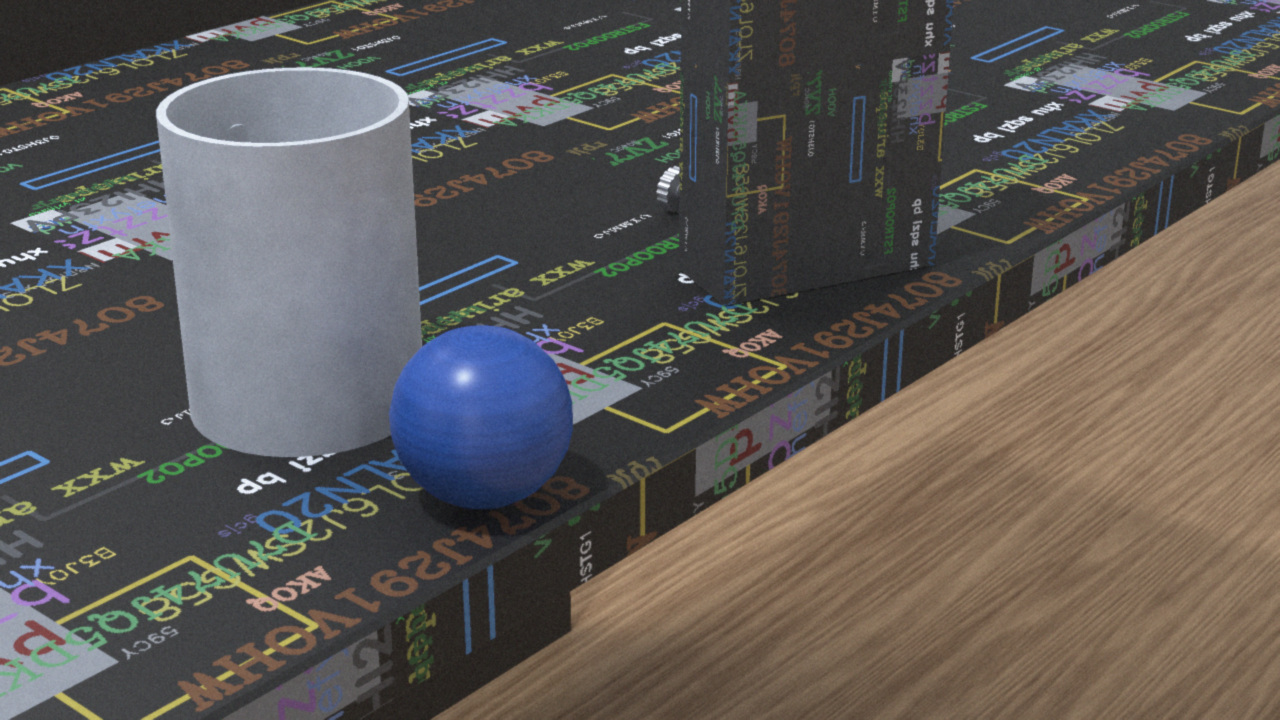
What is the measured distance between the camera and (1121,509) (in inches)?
81.30

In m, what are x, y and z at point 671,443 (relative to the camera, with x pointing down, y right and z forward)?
(0.028, 0.010, 0.643)

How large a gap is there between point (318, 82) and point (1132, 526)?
1.535 meters

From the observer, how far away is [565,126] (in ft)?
3.067

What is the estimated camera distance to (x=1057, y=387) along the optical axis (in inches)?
91.64

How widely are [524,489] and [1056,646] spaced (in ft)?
4.392

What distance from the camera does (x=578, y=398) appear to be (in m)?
0.673

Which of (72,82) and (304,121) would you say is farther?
(72,82)

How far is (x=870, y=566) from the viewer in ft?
6.436

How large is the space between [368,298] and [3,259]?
0.238 m

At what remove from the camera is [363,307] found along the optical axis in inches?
24.48

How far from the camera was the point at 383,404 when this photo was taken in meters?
0.641

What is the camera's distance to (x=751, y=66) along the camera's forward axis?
704mm

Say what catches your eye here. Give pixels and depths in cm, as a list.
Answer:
- mug (292, 255): 60.4 cm

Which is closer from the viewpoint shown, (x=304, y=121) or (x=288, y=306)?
(x=288, y=306)

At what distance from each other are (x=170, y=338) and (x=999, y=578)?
135.5cm

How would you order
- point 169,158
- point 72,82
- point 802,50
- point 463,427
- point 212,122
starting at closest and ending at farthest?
point 463,427 → point 169,158 → point 212,122 → point 802,50 → point 72,82

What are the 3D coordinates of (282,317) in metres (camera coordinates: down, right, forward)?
(-0.013, -0.113, 0.613)
